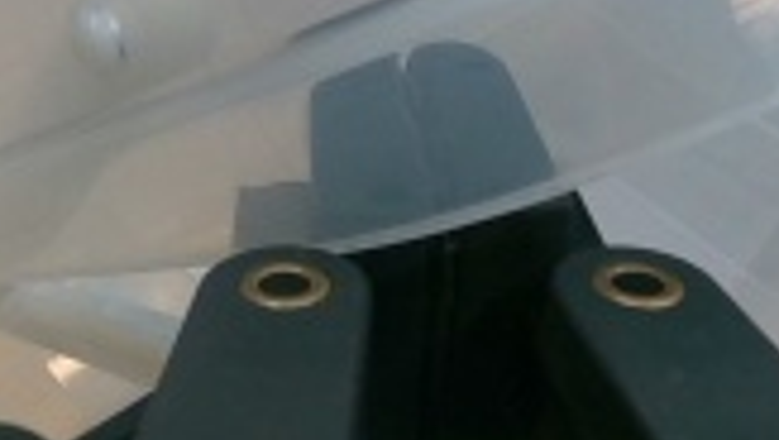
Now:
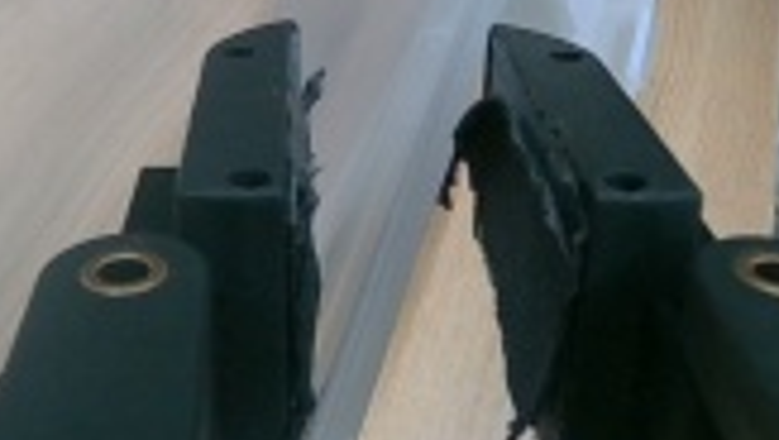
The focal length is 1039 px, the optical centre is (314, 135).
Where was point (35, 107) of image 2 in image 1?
out of view
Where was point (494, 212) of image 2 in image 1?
on the gripper
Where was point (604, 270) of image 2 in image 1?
on the gripper
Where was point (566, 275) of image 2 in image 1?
on the gripper
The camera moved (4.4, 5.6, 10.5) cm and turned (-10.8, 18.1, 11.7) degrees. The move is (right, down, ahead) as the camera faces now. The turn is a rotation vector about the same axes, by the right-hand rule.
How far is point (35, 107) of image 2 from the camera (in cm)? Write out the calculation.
Same point in image 1: out of view, so can't triangulate
Depth by eye ≈ 20.8 cm
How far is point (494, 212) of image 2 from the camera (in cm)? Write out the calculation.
Same point in image 1: it moves with the camera, so can't triangulate
Depth by eye ≈ 10.3 cm
